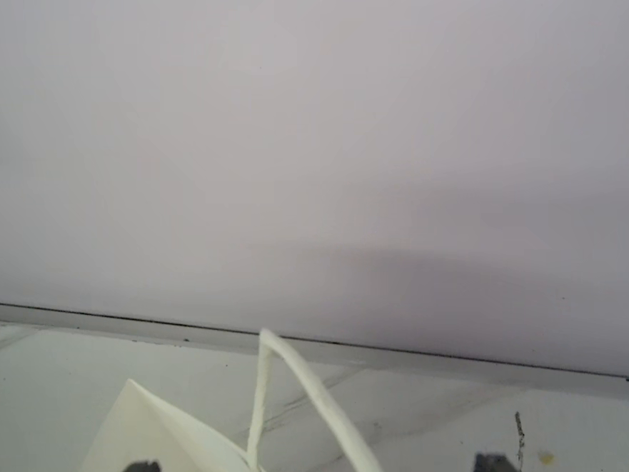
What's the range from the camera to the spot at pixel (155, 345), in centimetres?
That's 53.0 cm.

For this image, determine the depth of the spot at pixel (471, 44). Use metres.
It's about 0.255 m away.

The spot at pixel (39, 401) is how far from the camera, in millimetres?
509 mm from the camera.

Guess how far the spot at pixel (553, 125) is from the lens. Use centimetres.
28.0 cm or so.

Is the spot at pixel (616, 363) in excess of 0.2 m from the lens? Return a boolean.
true

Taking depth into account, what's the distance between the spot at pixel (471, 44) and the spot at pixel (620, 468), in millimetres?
Straight line: 333 mm.

